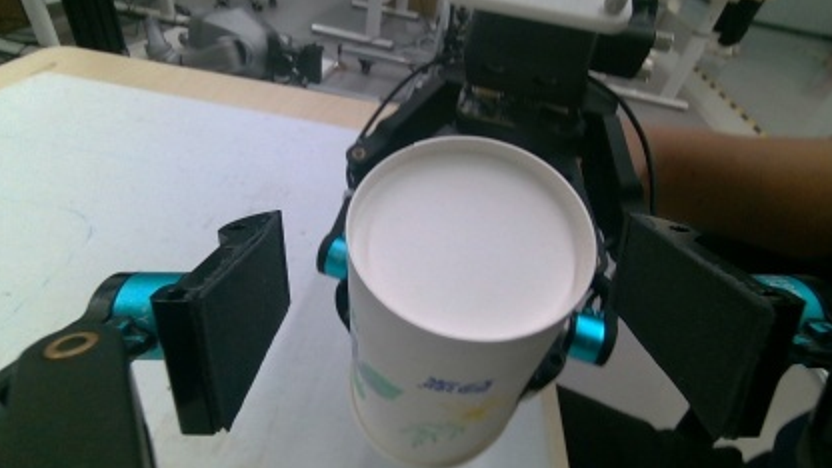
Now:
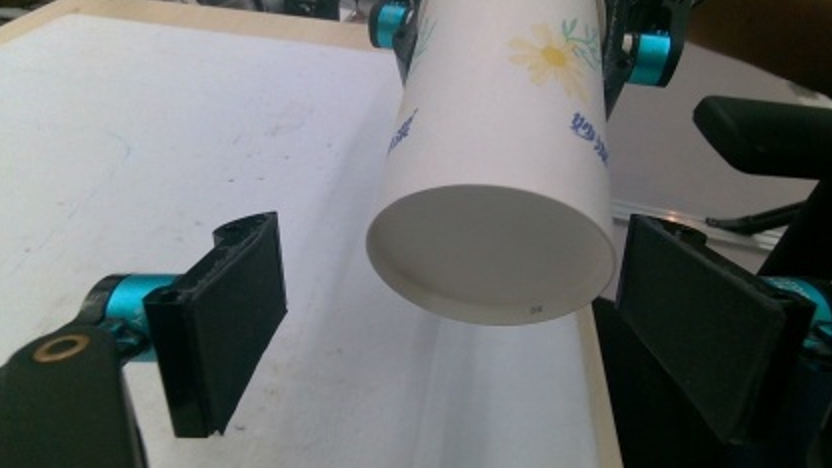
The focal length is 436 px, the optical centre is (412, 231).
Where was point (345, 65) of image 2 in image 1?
[323, 142]
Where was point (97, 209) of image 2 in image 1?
[48, 301]
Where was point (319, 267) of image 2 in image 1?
[284, 376]
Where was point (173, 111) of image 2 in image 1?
[143, 187]
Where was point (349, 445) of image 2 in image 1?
out of view
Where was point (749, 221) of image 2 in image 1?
hidden
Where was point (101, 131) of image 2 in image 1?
[63, 207]
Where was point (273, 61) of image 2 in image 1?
[251, 134]
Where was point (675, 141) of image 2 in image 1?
hidden
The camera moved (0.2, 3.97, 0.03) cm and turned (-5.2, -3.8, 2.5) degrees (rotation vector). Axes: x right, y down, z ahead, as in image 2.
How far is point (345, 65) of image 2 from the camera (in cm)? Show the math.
Same point in image 1: (323, 142)
Lens distortion: small
Without the rotation = (323, 142) rotated by (5.2, 3.8, -2.5) degrees = (346, 105)
Parallax in y = 105 − 65 = 40 px
Pixels from centre = 105 − 231 = -126 px
Depth = (focal length × move down − pixels from centre × move ahead) / parallax = (436 × 3.97 − (-126) × 0.03) / 40 = (1730.92 − (-3.78)) / 40 = 1734.7 / 40 = 43.4 cm
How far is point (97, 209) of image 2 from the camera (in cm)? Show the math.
Same point in image 1: (48, 301)
Lens distortion: small
Without the rotation = (48, 301) rotated by (5.2, 3.8, -2.5) degrees = (101, 273)
Parallax in y = 273 − 209 = 64 px
Pixels from centre = 273 − 231 = 42 px
Depth = (focal length × move down − pixels from centre × move ahead) / parallax = (436 × 3.97 − 42 × 0.03) / 64 = (1730.92 − 1.26) / 64 = 1729.66 / 64 = 27.0 cm
